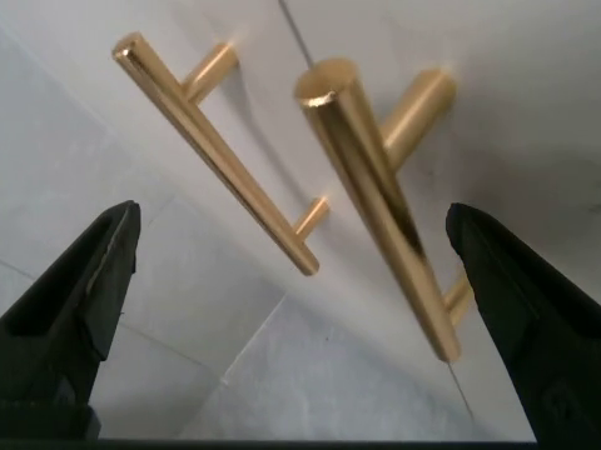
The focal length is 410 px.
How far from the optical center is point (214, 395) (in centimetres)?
83.9

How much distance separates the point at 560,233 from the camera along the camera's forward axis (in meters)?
0.12

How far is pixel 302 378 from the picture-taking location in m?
0.78

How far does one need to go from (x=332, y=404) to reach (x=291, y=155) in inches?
25.44

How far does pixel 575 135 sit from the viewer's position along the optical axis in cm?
9.6

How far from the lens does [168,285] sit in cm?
66.0

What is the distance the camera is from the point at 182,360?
752 millimetres

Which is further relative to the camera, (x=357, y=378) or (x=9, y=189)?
(x=357, y=378)

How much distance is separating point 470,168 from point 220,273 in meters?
0.65

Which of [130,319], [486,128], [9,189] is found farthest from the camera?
[130,319]

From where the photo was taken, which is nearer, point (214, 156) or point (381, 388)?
point (214, 156)

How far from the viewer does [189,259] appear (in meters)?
0.67

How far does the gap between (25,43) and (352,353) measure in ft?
2.23

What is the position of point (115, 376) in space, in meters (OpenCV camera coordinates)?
(-0.308, 0.253, 0.660)

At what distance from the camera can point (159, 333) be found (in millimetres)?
688

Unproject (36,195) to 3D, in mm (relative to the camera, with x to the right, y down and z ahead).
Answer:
(-317, -35, 468)

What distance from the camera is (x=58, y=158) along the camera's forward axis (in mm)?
470

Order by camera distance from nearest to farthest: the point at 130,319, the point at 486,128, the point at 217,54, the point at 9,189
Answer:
the point at 486,128, the point at 217,54, the point at 9,189, the point at 130,319

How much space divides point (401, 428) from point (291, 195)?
576 mm

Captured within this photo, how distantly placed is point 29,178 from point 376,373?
0.61 meters

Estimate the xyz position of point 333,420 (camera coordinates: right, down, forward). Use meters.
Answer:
(0.055, 0.340, 0.720)

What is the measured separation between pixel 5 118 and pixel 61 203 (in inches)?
4.61

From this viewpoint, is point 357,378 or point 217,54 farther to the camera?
point 357,378
